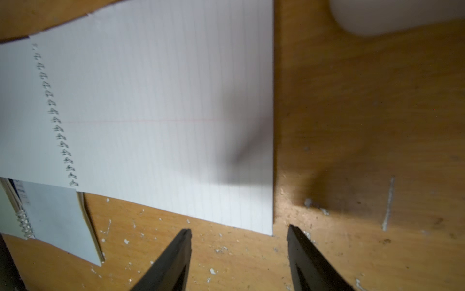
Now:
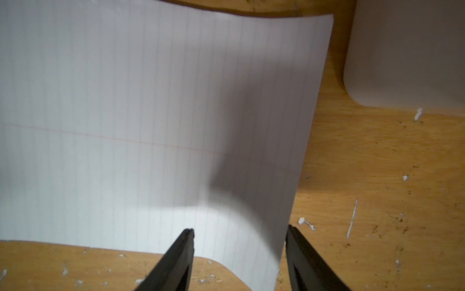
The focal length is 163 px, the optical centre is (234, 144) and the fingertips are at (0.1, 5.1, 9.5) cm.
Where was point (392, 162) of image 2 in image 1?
[457, 114]
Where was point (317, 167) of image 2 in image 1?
[318, 135]
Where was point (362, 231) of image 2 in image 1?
[412, 225]
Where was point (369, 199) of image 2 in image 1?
[418, 177]
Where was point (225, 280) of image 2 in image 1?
[236, 254]
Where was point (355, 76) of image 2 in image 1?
[334, 3]
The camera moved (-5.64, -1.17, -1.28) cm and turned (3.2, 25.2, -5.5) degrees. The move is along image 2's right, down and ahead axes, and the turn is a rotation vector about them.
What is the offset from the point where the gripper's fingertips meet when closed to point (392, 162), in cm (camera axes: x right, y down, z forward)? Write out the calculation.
Match in image 1: (457, 114)
Lens distortion: small
Corrected for the turn = (457, 114) rotated by (-3.2, -25.2, 5.5) degrees = (323, 143)
Shift in x = 323 - 392 = -69 px
Pixels from centre = 323 - 234 = 89 px
Depth = (focal length * move right - pixels from centre * move ahead) / shift = (163 * (-5.64) - 89 * (-1.28)) / (-69) = (-919.32 - (-113.92)) / (-69) = -805.4 / (-69) = 11.7 cm
Right of the camera = (x - centre x) * depth / focal length = (392 - 234) * 11.7 / 163 = 11.3 cm
Down from the camera = (y - centre y) * depth / focal length = (162 - 144) * 11.7 / 163 = 1.3 cm
Offset = (right, down, depth) - fingertips = (11.3, 1.3, 11.7) - (0.1, 5.1, 9.5) = (11.2, -3.8, 2.2) cm
Is that point where the fingertips would close? no
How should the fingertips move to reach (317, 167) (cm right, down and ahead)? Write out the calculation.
Match in image 1: (318, 135)
Lens distortion: small
Corrected for the turn = (318, 135) rotated by (-3.2, -25.2, 5.5) degrees = (240, 149)
Shift in x = 240 - 317 = -77 px
Pixels from centre = 240 - 234 = 6 px
Depth = (focal length * move right - pixels from centre * move ahead) / shift = (163 * (-5.64) - 6 * (-1.28)) / (-77) = (-919.32 - (-7.68)) / (-77) = -911.64 / (-77) = 11.8 cm
Right of the camera ~ 6.1 cm
Down from the camera ~ 1.5 cm
Offset = (right, down, depth) - fingertips = (6.1, 1.5, 11.8) - (0.1, 5.1, 9.5) = (6.0, -3.6, 2.3) cm
Is that point where the fingertips would close? no
